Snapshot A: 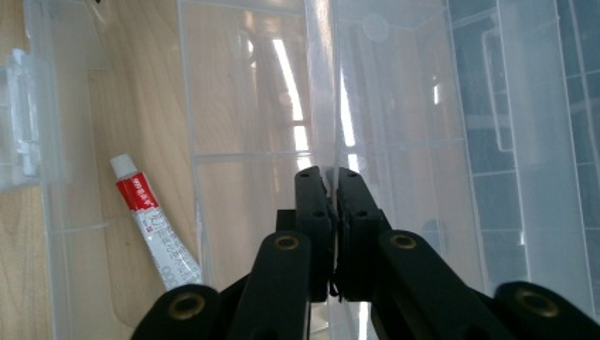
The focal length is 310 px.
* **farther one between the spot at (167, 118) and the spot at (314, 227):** the spot at (167, 118)
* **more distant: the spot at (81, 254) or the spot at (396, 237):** the spot at (81, 254)
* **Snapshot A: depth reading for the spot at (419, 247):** 7.0 cm
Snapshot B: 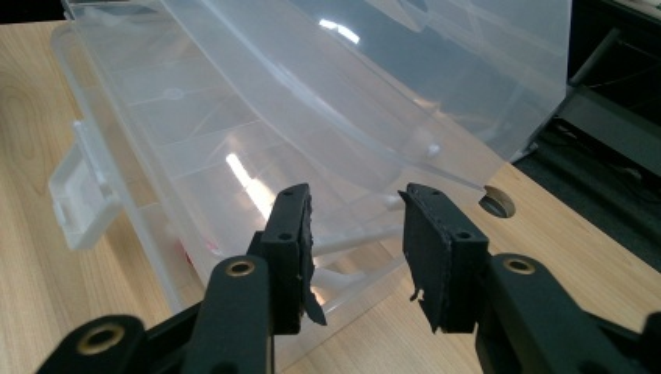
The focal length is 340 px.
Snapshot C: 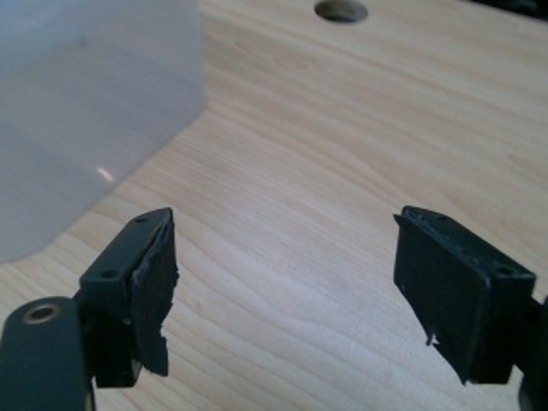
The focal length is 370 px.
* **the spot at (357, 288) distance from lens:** 18.5 cm
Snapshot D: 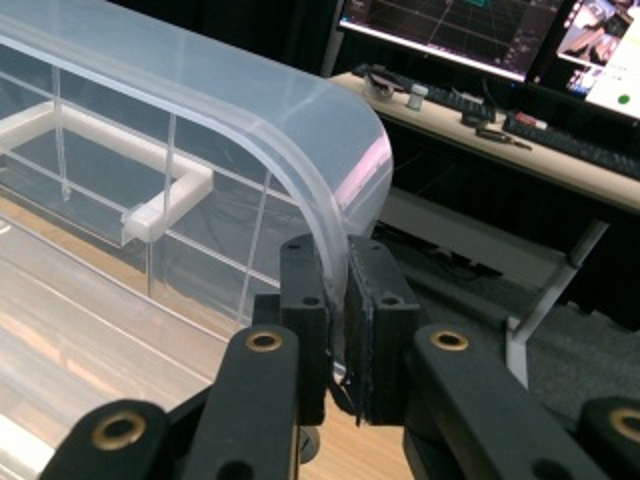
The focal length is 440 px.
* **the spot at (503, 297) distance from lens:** 194.7 cm
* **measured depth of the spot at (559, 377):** 159.4 cm
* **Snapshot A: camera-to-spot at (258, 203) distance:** 28.9 cm
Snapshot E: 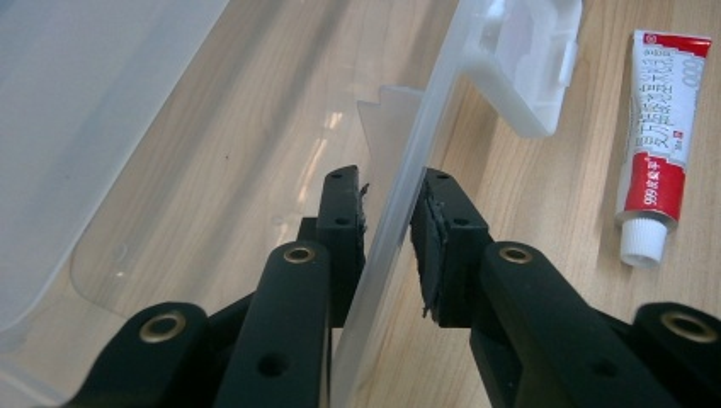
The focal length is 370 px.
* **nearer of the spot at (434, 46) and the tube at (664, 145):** the tube at (664, 145)
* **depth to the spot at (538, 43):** 14.0 cm
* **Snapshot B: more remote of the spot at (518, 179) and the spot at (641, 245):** the spot at (641, 245)
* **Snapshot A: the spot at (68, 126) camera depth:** 23.5 cm
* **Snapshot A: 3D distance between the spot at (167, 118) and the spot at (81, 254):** 12.5 cm
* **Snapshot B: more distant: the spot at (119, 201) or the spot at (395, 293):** the spot at (395, 293)
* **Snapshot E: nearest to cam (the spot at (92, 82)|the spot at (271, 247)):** the spot at (271, 247)
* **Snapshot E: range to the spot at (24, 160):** 22.3 cm
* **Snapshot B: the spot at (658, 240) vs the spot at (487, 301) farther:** the spot at (658, 240)
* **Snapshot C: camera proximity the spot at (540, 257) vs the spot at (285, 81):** the spot at (540, 257)
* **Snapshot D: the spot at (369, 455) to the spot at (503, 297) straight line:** 175.2 cm
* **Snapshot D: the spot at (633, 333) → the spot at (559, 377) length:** 62.6 cm
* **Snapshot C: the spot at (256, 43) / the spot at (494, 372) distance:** 29.0 cm
